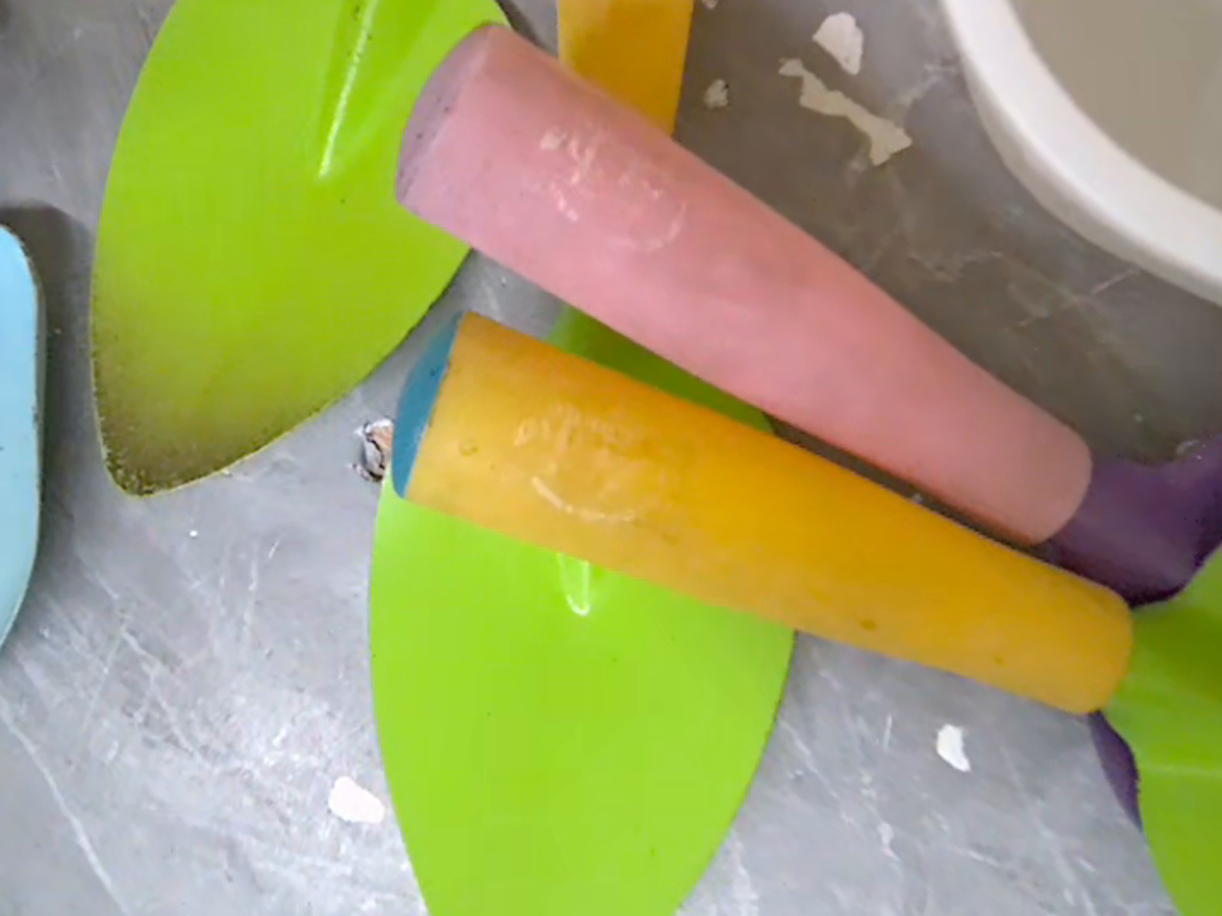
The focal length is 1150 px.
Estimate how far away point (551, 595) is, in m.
0.20
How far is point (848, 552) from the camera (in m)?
0.15
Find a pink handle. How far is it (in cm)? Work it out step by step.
Position in the image: (546, 178)
Endpoints: (422, 96), (1065, 520)
Size in the image = sqrt((1065 - 422)^2 + (520 - 96)^2) = 770 px
Physical size ≈ 10.3 cm
Depth = focal length * physical size / size in the image = 1150 * 10.3 / 770 = 15.4 cm
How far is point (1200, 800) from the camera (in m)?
0.17
